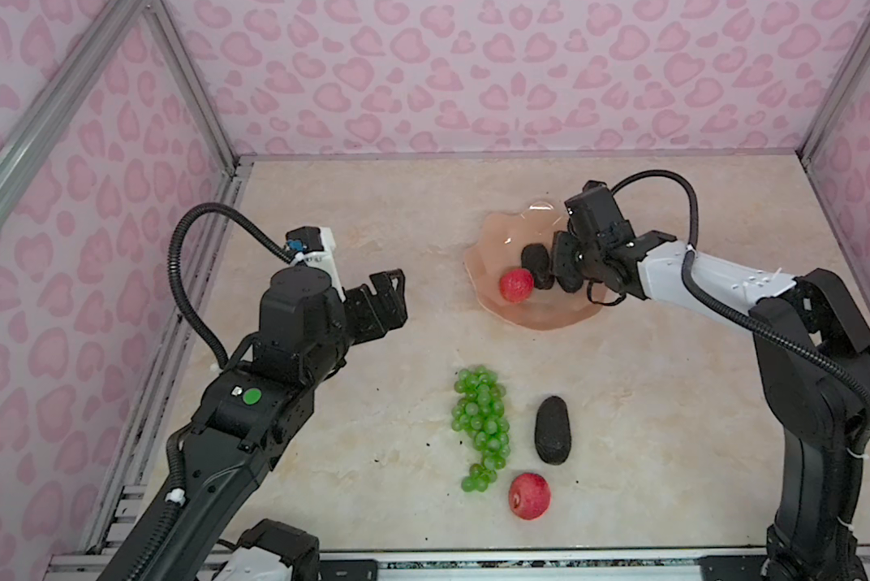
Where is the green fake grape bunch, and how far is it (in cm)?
(480, 413), 85.0 cm
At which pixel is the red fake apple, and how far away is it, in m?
(530, 497), 0.777 m
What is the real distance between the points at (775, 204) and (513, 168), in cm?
50.7
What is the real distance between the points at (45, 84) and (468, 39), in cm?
62.6
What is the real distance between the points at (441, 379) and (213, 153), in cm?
66.9
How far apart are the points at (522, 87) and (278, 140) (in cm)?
51.0
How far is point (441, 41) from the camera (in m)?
1.072
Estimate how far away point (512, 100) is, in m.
1.170
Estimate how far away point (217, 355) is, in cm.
57.5
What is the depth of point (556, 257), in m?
0.892
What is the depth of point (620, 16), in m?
1.038
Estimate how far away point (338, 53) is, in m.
1.088
